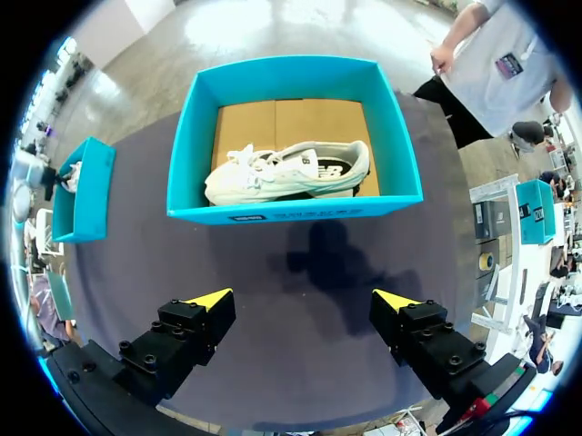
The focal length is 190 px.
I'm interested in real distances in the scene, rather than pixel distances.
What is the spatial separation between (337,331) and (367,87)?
532 mm

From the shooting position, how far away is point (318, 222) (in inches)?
14.51

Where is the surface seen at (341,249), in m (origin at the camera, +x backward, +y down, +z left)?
(-0.366, 0.051, -0.073)

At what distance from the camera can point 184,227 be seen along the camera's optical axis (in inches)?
14.12

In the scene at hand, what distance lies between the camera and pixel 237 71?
0.274 metres

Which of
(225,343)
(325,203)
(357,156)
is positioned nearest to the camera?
(325,203)

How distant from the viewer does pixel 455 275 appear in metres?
0.368

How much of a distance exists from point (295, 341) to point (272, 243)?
21.1 cm

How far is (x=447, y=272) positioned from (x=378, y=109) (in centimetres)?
41.4

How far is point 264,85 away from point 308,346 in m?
0.569

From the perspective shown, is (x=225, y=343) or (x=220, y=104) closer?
(x=225, y=343)

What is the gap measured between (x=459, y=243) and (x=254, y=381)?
2.034ft

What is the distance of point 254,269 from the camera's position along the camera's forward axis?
35.7 cm

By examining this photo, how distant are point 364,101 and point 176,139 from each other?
404 mm

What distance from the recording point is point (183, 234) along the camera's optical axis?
35.7 centimetres

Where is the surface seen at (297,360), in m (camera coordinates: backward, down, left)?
(-0.340, 0.299, 0.013)

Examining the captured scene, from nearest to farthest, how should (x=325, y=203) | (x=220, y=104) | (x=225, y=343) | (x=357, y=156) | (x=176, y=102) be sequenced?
(x=325, y=203), (x=357, y=156), (x=225, y=343), (x=220, y=104), (x=176, y=102)

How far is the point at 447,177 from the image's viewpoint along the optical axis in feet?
1.280

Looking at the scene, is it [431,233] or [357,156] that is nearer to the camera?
[357,156]

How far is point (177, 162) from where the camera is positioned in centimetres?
24.2

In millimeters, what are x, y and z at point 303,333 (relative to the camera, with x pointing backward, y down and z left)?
(-347, 228, 1)

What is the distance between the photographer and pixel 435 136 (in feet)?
1.311
